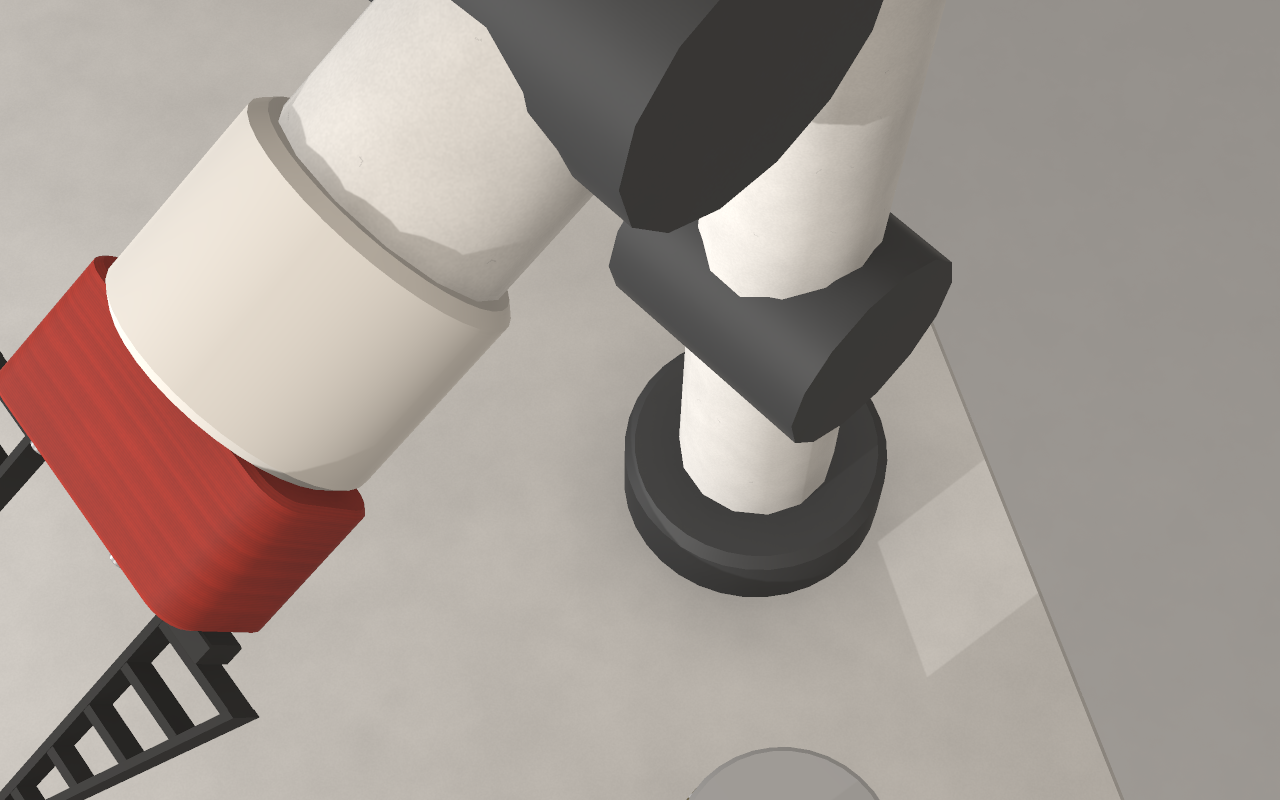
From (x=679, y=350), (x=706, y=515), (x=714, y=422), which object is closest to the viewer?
(x=714, y=422)

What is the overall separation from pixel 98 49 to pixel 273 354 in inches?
22.88

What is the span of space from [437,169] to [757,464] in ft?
1.24

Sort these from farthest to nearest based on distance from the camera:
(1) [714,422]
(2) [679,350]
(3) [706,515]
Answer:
1. (2) [679,350]
2. (3) [706,515]
3. (1) [714,422]

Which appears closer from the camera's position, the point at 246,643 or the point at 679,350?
the point at 246,643

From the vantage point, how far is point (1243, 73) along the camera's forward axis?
2.11 meters

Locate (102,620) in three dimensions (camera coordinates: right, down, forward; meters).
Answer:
(-0.210, 0.086, 0.826)

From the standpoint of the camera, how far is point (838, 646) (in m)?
0.83

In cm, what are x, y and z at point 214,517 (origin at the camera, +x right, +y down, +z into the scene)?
(-8.8, 2.4, 43.5)

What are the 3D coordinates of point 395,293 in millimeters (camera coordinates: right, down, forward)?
(-48, -21, 419)

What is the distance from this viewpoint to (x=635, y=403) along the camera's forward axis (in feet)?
2.75

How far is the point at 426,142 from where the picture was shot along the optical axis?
16.32 inches

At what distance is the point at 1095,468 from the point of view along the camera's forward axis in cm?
190.4

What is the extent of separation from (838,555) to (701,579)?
5.4 centimetres

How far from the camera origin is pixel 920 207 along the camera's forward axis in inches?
80.03

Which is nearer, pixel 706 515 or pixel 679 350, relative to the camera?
pixel 706 515

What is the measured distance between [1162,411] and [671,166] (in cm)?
158.9

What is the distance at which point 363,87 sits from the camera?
0.42 m

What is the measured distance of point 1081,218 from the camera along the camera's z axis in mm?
2030

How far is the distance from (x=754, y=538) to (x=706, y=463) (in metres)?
0.04

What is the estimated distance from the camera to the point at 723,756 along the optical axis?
80.4cm

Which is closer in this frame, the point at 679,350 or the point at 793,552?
the point at 793,552

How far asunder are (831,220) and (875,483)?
207 mm
